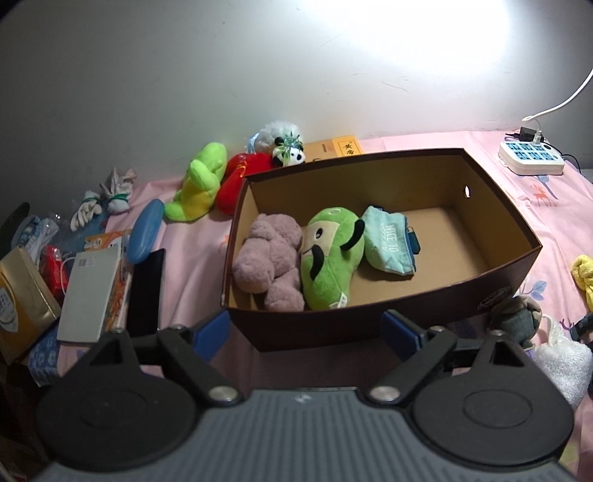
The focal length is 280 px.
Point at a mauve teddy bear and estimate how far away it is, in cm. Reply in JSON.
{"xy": [266, 263], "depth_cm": 27.4}
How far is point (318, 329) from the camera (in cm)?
24.7
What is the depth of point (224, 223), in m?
0.498
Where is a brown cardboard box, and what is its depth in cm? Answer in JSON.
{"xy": [478, 251], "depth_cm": 34.9}
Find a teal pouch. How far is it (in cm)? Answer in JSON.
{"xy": [392, 245], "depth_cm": 36.8}
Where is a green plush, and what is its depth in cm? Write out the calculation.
Location: (332, 240)
Edge pixels: (301, 255), (359, 262)
Apparent size = √((359 − 301)² + (262 − 255)²) = 58 px
Physical size ≈ 6.9 cm
Depth = focal length × physical size / apparent size = 280 × 6.9 / 58 = 33.3 cm
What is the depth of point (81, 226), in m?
0.540
